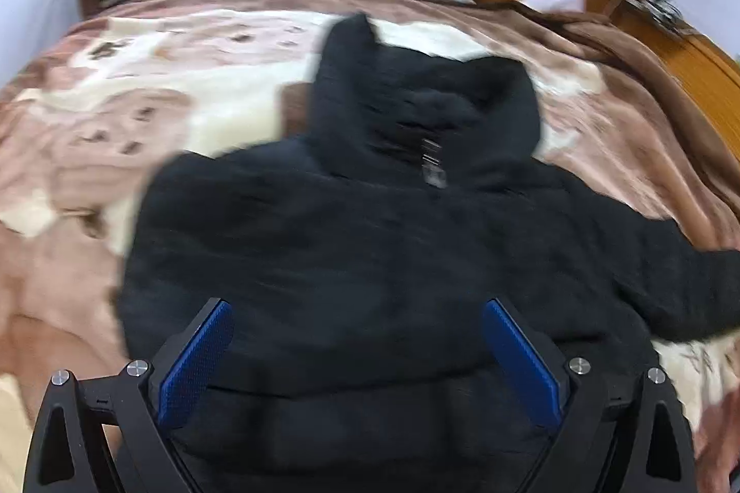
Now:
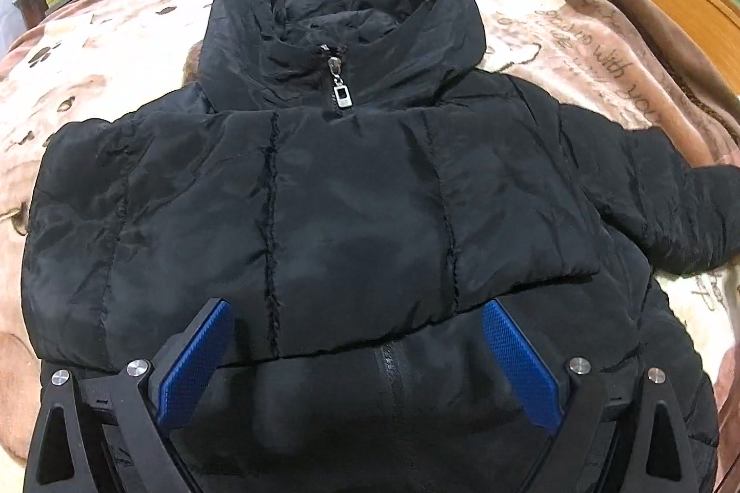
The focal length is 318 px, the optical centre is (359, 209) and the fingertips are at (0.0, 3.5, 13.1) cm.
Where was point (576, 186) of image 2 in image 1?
[599, 266]
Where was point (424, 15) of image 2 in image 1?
[502, 111]
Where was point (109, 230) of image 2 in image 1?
[239, 267]
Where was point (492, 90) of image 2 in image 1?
[542, 181]
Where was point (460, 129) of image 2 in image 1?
[520, 216]
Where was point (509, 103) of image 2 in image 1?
[556, 194]
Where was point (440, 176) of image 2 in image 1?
[505, 255]
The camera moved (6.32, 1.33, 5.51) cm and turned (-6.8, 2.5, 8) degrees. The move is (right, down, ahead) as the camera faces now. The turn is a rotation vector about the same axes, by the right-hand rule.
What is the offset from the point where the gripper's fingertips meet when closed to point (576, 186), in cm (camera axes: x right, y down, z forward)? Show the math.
Match in image 1: (599, 266)
Lens distortion: too large to triangulate
Depth by eye ≈ 20.4 cm
Right of the camera ≈ 16.8 cm
Down from the camera ≈ -1.8 cm
Offset = (right, down, depth) - fingertips = (16.8, -1.8, 20.4) - (0.0, 3.5, 13.1) = (16.8, -5.3, 7.3) cm
Between the fingers? no
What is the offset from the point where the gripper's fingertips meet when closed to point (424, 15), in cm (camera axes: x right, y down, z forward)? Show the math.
Match in image 1: (502, 111)
Lens distortion: too large to triangulate
Depth by eye ≈ 24.9 cm
Right of the camera ≈ 6.0 cm
Down from the camera ≈ -18.0 cm
Offset = (right, down, depth) - fingertips = (6.0, -18.0, 24.9) - (0.0, 3.5, 13.1) = (6.0, -21.5, 11.8) cm
Between the fingers? no
